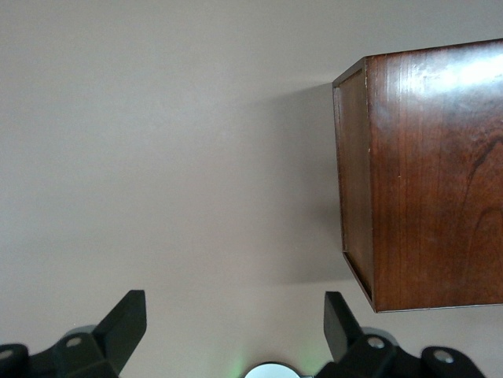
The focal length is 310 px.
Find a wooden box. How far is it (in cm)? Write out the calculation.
Pixel: (424, 173)
Edge pixels: (416, 50), (430, 307)
Apparent size = sqrt((430 - 416)^2 + (307 - 50)^2) = 257 px
Real size ≈ 33.9 cm
Distance = focal length * real size / apparent size = 310 * 33.9 / 257 = 40.9 cm
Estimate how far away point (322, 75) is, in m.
0.567
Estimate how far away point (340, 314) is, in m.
0.125
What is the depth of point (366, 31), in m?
0.548
